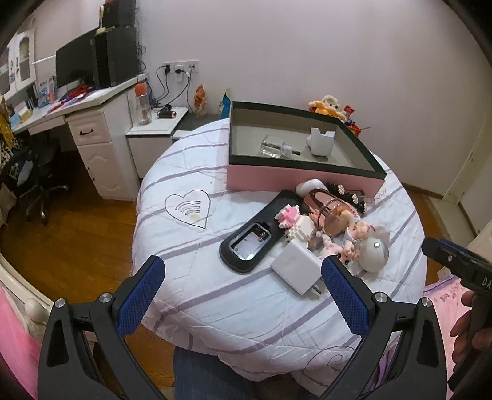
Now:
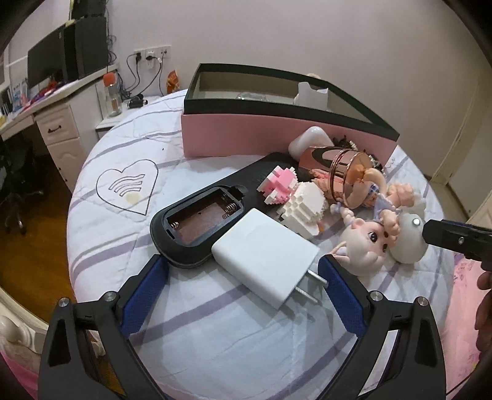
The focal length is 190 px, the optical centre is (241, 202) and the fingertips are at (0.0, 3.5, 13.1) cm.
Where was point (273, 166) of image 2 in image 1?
[285, 202]
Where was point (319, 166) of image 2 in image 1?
[314, 205]
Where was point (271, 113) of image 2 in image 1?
[286, 166]
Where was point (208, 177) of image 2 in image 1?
[244, 208]
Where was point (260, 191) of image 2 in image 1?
[276, 219]
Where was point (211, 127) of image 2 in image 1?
[246, 173]
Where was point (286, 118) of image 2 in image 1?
[296, 169]
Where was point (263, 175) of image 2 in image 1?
[279, 209]
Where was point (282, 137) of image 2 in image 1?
[292, 180]
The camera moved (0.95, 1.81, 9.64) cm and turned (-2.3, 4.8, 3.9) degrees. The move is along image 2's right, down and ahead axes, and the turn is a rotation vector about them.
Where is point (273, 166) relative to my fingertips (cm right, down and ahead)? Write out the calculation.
Match in image 1: (285, 202)
Lens distortion: too large to triangulate
Estimated depth ≈ 16.5 cm
Right of the camera = (x - centre x) · depth / focal length = (273 - 241) · 16.5 / 190 = 2.8 cm
Down from the camera = (y - centre y) · depth / focal length = (166 - 202) · 16.5 / 190 = -3.1 cm
From the fingertips = (right, down, depth) - fingertips = (2.8, -3.1, 16.5) - (0.0, 3.5, 13.1) = (2.8, -6.6, 3.4) cm
Would closing now pinch that exact spot? no
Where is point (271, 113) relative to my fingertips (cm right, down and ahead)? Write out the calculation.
Match in image 1: (286, 166)
Lens distortion: too large to triangulate
Estimated depth ≈ 15.7 cm
Right of the camera ≈ 2.7 cm
Down from the camera ≈ -8.0 cm
From the fingertips = (right, down, depth) - fingertips = (2.7, -8.0, 15.7) - (0.0, 3.5, 13.1) = (2.7, -11.5, 2.6) cm
Would closing now pinch that exact spot? no
